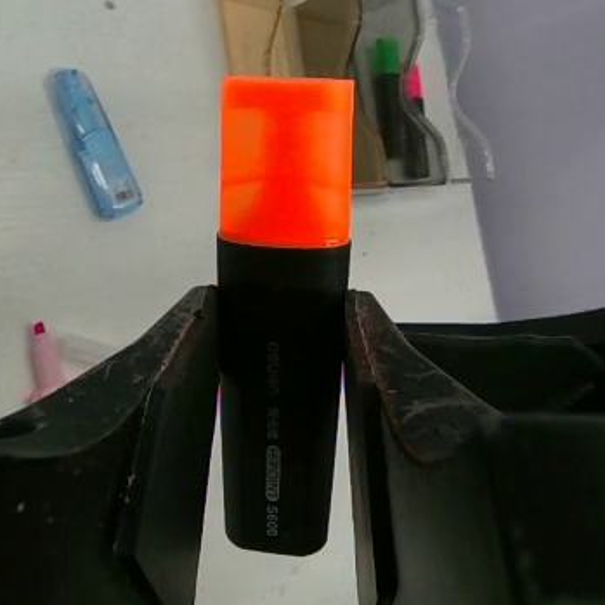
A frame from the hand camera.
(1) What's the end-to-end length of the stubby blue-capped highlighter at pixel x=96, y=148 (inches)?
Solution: 3 in
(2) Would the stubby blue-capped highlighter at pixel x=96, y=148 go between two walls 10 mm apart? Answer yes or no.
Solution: No
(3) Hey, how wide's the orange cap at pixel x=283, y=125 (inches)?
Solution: 1 in
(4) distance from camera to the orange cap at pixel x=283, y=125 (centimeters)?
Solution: 13 cm
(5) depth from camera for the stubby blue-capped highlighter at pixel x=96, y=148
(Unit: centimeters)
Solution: 37 cm
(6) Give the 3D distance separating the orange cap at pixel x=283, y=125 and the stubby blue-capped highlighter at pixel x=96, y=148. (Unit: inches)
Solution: 11 in
